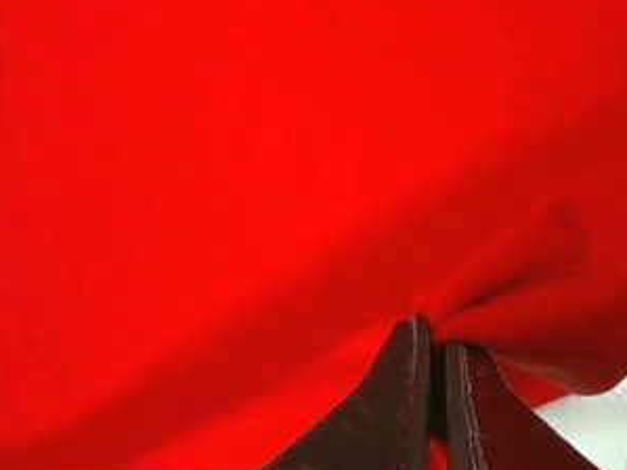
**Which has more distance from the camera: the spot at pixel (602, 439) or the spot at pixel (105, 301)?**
spot at pixel (105, 301)

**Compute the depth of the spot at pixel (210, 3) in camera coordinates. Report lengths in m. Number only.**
0.285

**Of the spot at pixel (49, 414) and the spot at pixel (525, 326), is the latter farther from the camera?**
No.

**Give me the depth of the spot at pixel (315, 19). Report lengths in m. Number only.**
0.256

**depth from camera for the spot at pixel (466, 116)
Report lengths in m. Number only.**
0.229

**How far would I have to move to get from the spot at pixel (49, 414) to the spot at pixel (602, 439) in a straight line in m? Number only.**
0.299

